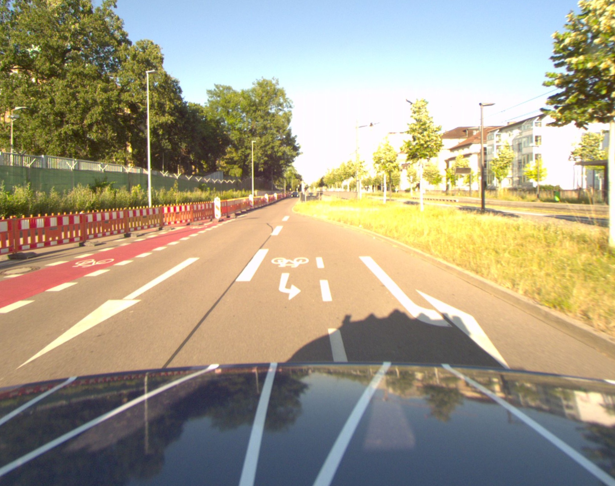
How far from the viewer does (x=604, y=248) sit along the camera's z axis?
6.74 m

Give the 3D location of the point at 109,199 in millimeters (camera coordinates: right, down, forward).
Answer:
(-10175, -2170, 16003)

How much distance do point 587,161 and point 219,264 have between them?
30.2m

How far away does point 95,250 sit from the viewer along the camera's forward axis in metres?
10.0

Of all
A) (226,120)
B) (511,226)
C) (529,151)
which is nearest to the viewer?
(511,226)

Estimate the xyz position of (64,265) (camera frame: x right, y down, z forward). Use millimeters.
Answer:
(-6121, 574, 7949)

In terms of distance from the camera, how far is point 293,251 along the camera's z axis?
924cm

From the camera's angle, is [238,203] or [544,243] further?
[238,203]

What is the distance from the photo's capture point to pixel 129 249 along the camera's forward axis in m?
10.2

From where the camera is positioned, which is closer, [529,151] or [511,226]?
[511,226]

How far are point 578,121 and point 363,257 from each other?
5.06 metres

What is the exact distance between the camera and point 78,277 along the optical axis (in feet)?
22.2

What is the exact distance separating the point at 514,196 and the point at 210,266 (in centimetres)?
3430

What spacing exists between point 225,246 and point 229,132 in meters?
48.2

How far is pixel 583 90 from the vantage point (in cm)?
648

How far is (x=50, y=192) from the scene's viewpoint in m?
14.9

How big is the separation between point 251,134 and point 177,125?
20832 millimetres

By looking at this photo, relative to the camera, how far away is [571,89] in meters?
6.58

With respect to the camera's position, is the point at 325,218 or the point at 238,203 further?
the point at 238,203

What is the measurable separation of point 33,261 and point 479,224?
1327cm

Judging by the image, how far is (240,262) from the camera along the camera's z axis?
7.90 m

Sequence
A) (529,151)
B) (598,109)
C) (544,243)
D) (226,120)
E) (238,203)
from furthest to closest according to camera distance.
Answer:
(529,151), (226,120), (238,203), (544,243), (598,109)

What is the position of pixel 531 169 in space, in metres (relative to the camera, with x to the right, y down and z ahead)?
(32.26, -10.99, 51.50)
